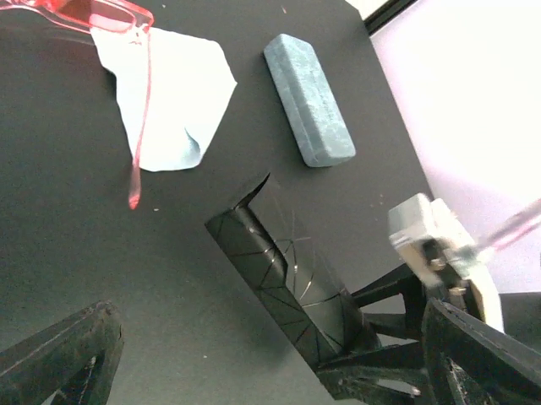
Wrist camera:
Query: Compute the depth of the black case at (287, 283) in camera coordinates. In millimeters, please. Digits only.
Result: 190
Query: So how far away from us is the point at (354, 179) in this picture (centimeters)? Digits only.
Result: 45.0
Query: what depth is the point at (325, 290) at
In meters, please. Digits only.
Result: 0.206
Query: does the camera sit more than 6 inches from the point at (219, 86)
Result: yes
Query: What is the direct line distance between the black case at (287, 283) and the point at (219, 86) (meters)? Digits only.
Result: 0.218
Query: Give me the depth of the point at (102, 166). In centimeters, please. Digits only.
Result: 22.1
